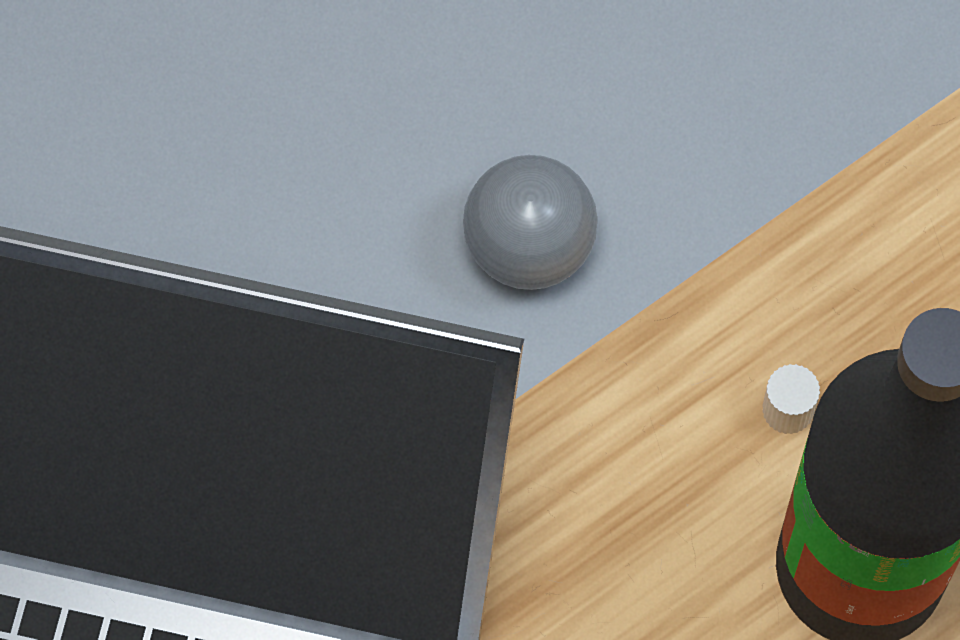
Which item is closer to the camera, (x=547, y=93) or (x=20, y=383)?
(x=20, y=383)

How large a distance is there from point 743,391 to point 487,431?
194 millimetres

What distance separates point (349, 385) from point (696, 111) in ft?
0.926

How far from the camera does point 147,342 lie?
1.381 metres

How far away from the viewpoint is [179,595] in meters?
1.487

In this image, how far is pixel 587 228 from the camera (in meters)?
1.512

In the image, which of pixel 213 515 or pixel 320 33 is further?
pixel 320 33

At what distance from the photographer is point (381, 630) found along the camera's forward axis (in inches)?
58.03

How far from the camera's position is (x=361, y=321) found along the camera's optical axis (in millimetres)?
1349

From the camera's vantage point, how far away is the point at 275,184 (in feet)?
5.142

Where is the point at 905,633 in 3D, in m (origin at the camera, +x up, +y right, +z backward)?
(-0.137, 0.186, -1.488)

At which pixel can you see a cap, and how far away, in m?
[790,399], 1.501 m

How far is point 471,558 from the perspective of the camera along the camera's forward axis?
1.431 m

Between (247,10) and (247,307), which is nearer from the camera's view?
(247,307)

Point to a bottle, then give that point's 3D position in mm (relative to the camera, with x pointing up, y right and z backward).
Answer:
(879, 491), at (-66, 153, -1304)

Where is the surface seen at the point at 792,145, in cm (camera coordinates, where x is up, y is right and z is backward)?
(8.0, 14.4, -157.1)

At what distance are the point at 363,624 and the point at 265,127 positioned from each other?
248mm

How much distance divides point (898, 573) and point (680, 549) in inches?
6.19

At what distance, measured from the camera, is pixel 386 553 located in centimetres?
143.9
